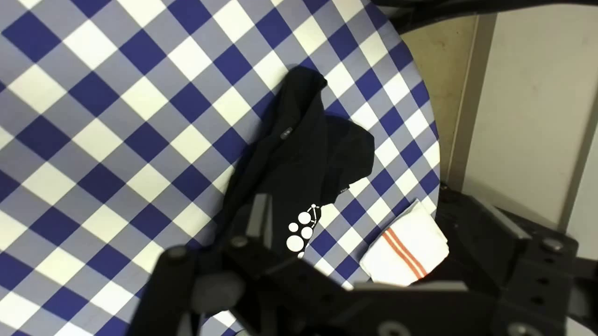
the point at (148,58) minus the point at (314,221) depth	-11 cm
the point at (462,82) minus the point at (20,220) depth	139 cm
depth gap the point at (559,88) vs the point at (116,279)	89 cm
